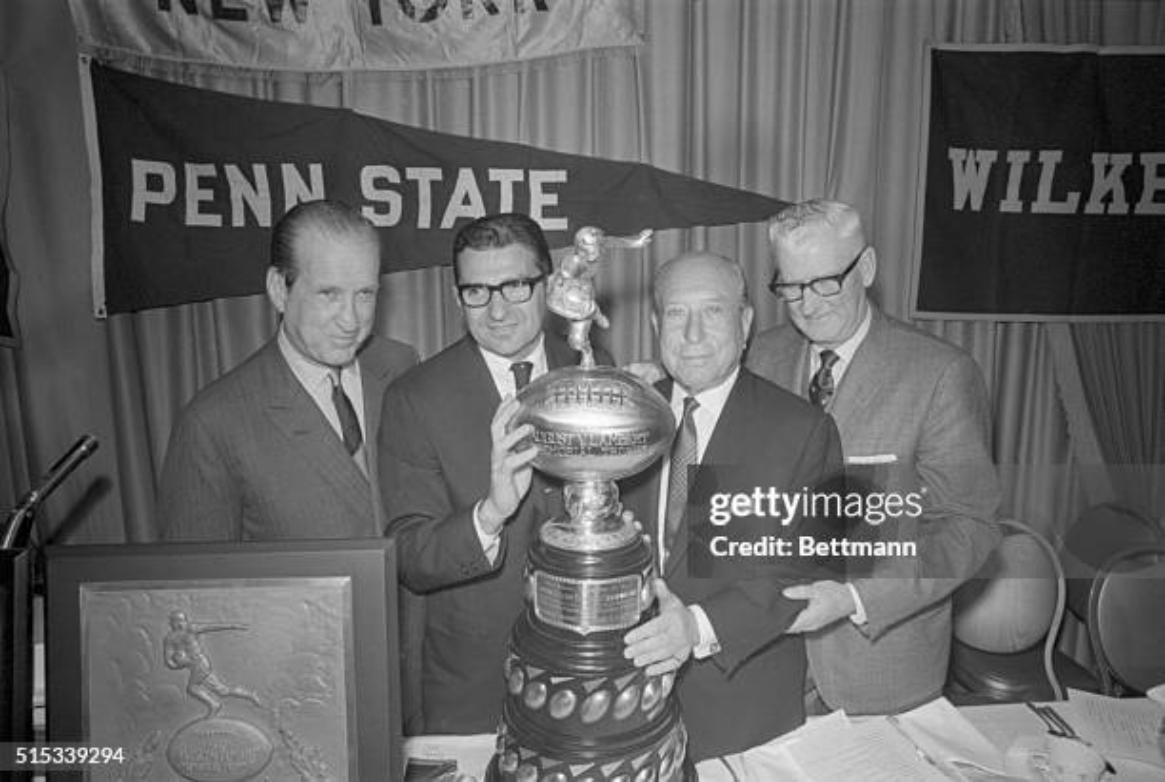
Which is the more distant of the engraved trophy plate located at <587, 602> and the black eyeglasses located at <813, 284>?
the black eyeglasses
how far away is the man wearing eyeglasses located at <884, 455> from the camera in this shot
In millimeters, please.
1928 millimeters
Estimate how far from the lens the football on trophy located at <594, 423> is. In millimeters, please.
1538 millimeters
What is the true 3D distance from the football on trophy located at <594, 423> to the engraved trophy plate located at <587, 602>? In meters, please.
0.241 meters
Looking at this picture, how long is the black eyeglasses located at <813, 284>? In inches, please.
6.4 inches
